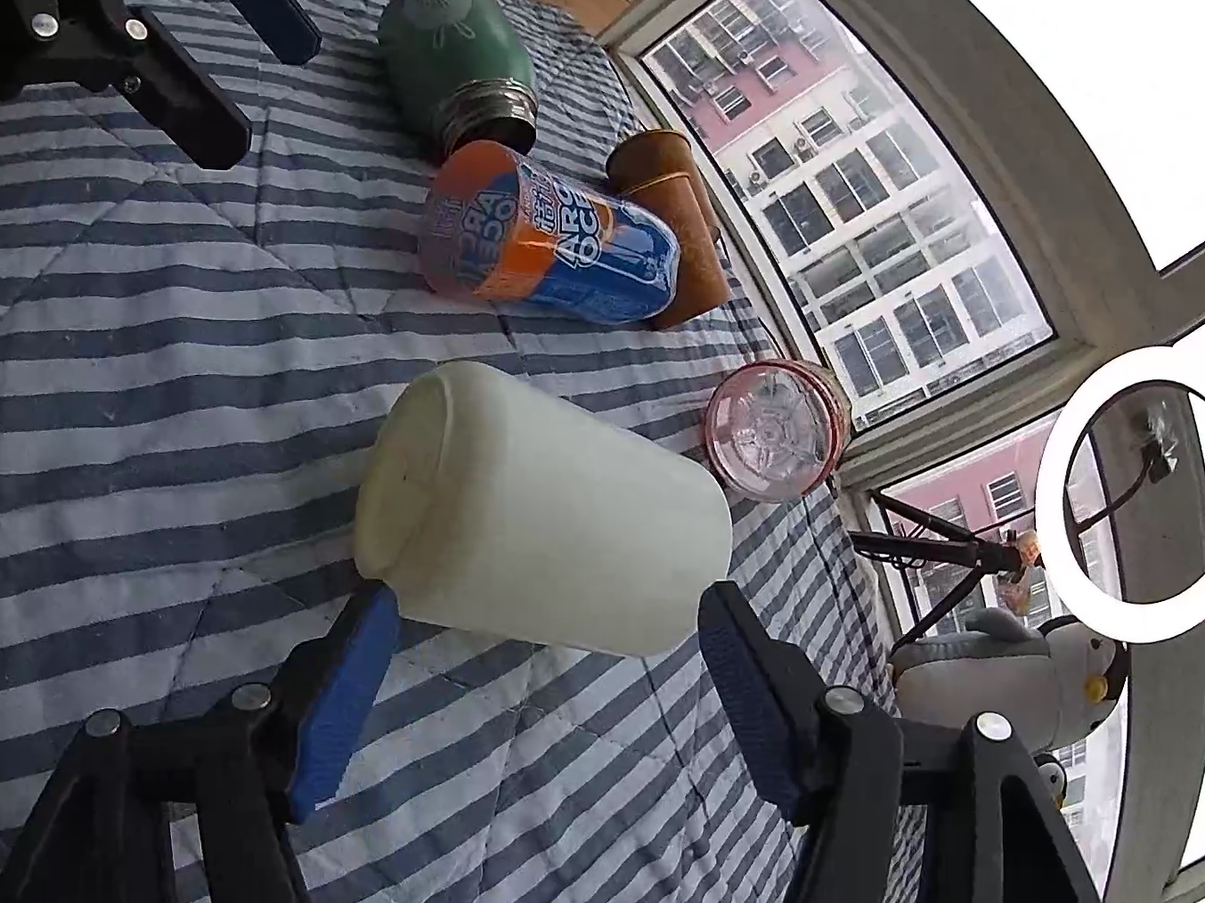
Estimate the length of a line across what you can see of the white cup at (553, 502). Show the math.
Real size ~ 6.5 cm
Edges: (492, 636), (593, 415)
Apparent size = sqrt((593 - 492)**2 + (636 - 415)**2) = 243 px
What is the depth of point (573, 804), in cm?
16.8
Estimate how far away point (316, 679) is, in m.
0.078
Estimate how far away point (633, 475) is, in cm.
14.7
